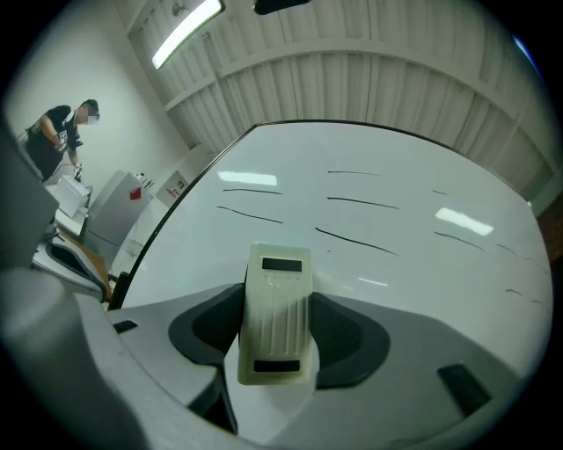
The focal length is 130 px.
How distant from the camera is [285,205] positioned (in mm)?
176

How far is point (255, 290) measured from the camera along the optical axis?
89mm

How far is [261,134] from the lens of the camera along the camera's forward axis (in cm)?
34.2

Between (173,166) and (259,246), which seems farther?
(173,166)

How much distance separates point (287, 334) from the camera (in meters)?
0.076

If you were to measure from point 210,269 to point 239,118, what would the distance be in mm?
2037

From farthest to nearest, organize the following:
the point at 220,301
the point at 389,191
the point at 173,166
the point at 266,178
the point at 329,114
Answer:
the point at 173,166
the point at 329,114
the point at 266,178
the point at 389,191
the point at 220,301

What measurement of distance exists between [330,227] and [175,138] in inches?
113.96

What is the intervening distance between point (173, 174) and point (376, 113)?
2931 millimetres

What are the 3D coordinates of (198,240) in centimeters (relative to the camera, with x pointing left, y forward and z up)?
(12.1, 17.3, -2.4)

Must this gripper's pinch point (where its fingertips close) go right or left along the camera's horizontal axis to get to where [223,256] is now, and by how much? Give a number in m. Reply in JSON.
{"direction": "left", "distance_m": 0.065}

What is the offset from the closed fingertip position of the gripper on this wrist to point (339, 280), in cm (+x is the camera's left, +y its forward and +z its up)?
(-6.1, 0.6, 0.0)

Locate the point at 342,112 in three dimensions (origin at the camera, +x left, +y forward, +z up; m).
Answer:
(-0.604, 1.027, 1.121)

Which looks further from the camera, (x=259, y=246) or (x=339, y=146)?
(x=339, y=146)

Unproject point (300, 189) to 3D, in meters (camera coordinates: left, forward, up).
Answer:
(-0.026, 0.186, 0.050)

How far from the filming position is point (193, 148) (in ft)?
6.730

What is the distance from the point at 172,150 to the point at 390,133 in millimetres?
2832

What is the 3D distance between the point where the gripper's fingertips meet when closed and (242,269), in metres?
0.048

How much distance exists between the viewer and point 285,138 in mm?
296

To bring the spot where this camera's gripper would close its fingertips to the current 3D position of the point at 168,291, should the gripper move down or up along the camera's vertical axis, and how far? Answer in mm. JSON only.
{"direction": "down", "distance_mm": 39}

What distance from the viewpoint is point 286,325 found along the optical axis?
0.079 metres

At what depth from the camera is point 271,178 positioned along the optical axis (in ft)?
0.699

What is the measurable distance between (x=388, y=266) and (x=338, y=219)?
0.074m

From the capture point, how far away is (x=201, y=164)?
7.365 ft

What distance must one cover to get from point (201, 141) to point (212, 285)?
114.40 inches

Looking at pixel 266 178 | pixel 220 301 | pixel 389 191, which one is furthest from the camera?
pixel 266 178
